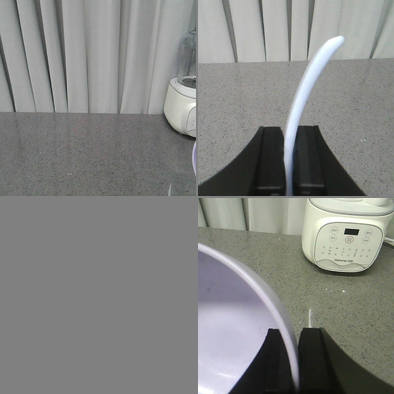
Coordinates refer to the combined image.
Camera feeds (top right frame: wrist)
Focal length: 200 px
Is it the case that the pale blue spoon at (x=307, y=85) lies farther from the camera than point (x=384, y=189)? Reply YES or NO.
NO

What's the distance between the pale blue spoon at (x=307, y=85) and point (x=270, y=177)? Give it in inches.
1.7 inches

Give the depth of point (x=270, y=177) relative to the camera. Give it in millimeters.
82 millimeters

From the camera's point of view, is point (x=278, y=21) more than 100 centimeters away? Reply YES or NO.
NO

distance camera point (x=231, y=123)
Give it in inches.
18.2 inches

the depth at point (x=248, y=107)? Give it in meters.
0.506 meters

